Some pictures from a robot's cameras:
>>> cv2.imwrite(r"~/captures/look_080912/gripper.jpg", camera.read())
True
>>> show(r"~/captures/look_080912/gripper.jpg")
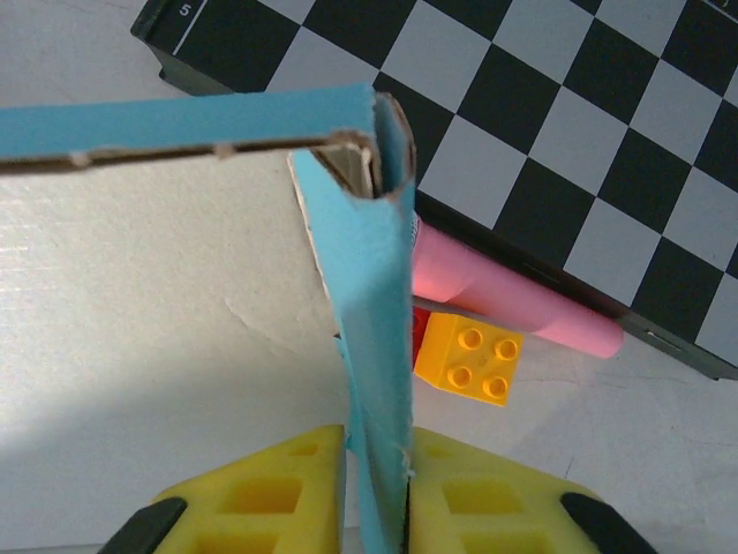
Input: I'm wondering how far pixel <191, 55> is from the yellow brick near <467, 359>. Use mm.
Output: Around 174 mm, point to point.
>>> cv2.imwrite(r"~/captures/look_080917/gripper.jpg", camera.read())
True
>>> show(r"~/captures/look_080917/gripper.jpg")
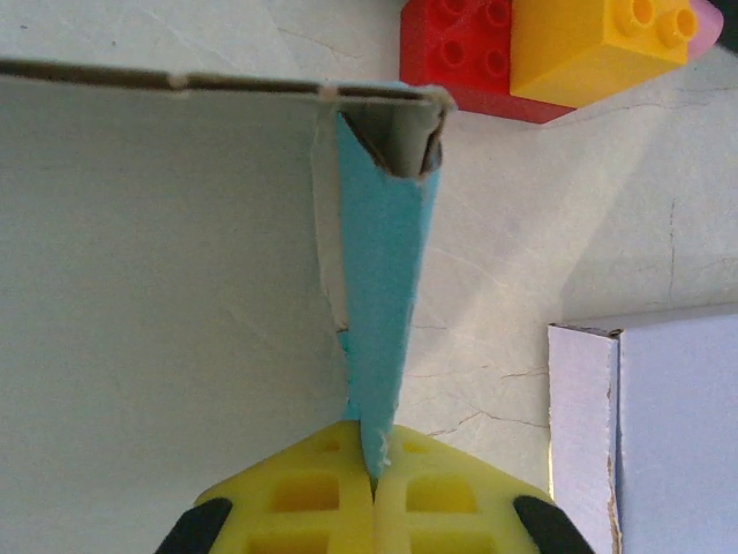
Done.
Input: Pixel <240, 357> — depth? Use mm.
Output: 139 mm or so.
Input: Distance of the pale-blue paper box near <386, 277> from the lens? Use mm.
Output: About 61 mm.
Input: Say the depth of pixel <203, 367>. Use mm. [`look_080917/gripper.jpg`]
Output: I'd say 136 mm.
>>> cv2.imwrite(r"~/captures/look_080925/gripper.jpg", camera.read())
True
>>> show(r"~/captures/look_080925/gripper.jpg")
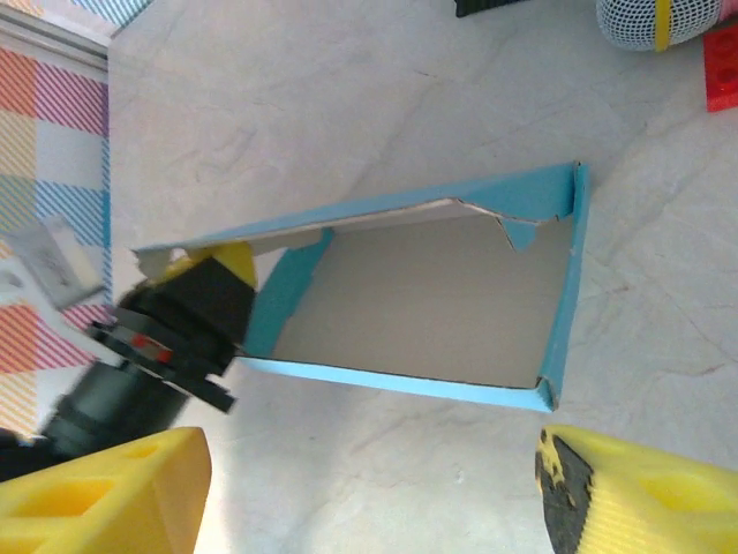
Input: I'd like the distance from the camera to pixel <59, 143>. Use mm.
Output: 651 mm or so.
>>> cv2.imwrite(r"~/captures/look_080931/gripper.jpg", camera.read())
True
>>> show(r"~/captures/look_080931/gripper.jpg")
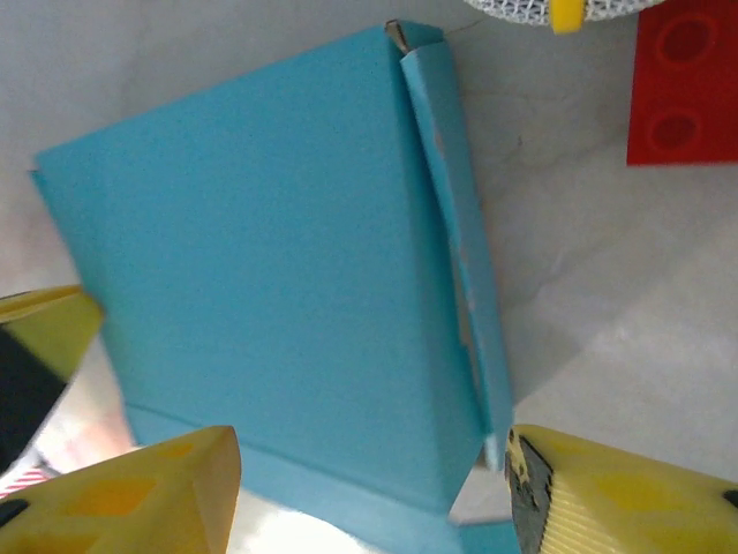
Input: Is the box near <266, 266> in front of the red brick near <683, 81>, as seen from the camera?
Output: Nope
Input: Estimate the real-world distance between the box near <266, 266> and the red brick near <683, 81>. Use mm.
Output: I'd say 119 mm.
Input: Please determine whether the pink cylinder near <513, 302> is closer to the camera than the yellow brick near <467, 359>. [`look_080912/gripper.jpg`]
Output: Nope
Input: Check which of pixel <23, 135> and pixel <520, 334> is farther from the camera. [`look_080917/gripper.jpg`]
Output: I'd go with pixel <520, 334>.
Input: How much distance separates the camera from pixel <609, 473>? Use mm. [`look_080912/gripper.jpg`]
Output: Depth: 258 mm.
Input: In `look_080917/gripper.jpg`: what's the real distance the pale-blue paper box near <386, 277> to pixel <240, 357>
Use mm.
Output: It comes to 91 mm.
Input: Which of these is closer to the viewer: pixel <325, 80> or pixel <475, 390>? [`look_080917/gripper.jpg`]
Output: Pixel <325, 80> is the nearer one.
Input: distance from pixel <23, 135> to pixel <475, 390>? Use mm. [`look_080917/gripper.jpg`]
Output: The distance is about 164 mm.
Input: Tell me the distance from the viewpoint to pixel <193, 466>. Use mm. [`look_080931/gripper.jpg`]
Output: I'd estimate 73 mm.
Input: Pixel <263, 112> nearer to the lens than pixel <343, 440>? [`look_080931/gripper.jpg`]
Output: Yep
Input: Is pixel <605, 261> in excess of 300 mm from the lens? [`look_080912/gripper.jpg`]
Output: Nope
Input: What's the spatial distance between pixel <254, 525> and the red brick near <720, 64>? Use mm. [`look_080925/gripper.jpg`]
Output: Just about 484 mm.
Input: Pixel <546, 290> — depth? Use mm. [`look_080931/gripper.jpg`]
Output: 142 mm from the camera.
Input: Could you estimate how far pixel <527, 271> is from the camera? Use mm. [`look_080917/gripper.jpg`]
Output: I'd estimate 180 mm.
